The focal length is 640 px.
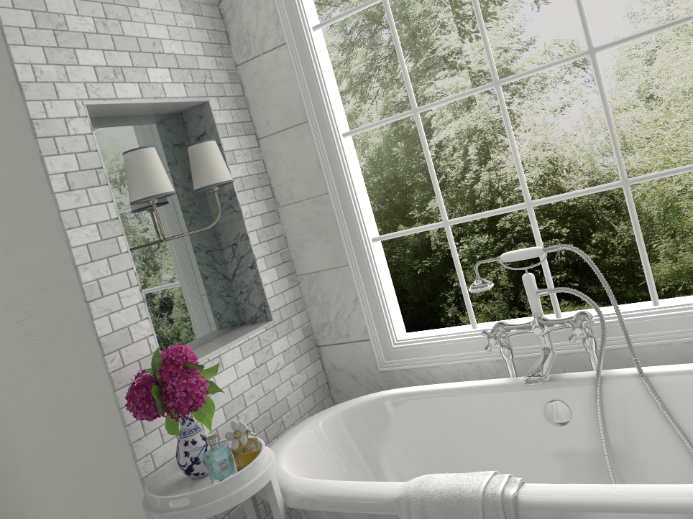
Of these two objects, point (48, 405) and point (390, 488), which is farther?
point (48, 405)

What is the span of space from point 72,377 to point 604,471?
2002mm

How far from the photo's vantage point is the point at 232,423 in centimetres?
215

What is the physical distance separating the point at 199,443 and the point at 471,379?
1316 mm

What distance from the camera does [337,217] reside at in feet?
10.1

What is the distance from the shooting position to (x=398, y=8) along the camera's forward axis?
7.95 meters

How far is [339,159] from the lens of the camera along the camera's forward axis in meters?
3.01

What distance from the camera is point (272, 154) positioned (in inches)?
126

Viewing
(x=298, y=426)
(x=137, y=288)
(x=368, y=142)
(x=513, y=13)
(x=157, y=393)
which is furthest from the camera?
(x=368, y=142)

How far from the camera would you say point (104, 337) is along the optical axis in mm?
2303

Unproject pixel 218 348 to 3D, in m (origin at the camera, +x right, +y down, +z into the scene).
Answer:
(-0.55, 0.38, 2.76)

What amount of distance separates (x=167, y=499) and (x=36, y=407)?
919 mm

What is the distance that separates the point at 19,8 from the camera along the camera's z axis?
2230 mm

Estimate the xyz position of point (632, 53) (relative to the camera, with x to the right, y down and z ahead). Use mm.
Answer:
(3093, -2226, 6771)

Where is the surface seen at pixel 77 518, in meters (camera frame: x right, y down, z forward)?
(-1.08, 1.04, 2.61)

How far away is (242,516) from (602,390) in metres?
1.53

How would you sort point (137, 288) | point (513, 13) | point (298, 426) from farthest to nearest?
point (513, 13) → point (298, 426) → point (137, 288)

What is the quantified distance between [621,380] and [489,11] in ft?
20.1

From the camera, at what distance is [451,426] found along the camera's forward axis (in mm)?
2691

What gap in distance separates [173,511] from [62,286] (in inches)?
35.6

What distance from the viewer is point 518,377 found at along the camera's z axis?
258 centimetres

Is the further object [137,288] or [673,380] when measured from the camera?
[137,288]

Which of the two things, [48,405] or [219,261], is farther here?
[219,261]
